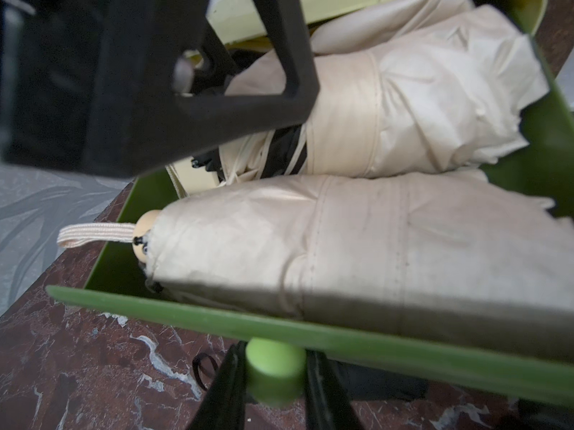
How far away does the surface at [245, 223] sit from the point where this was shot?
0.088m.
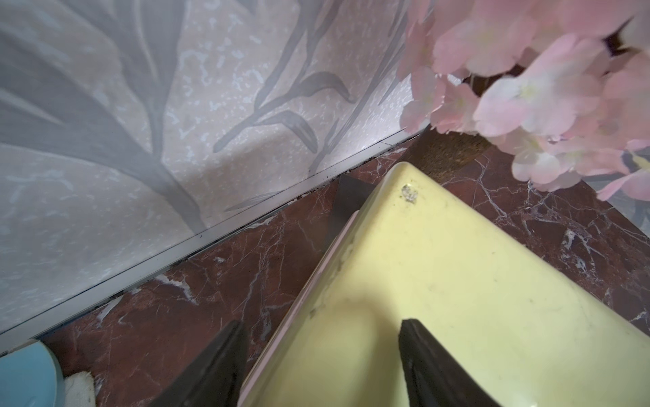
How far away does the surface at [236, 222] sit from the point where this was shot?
0.366m.
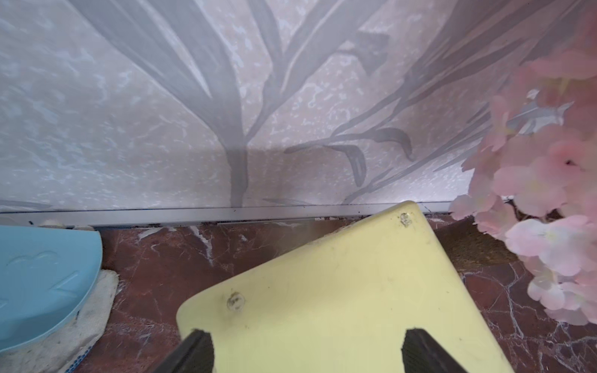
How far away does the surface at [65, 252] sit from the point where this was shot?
0.318m.
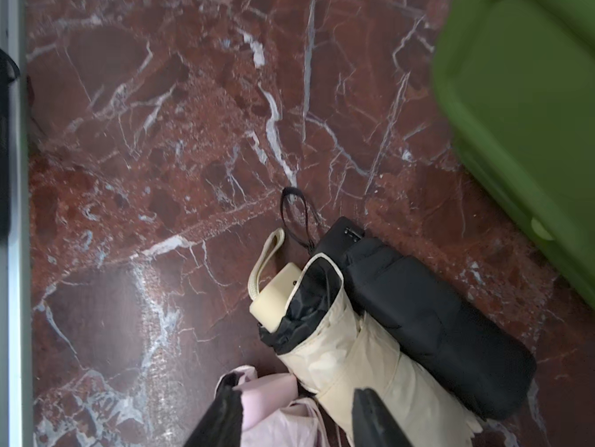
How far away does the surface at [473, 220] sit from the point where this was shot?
0.267m.
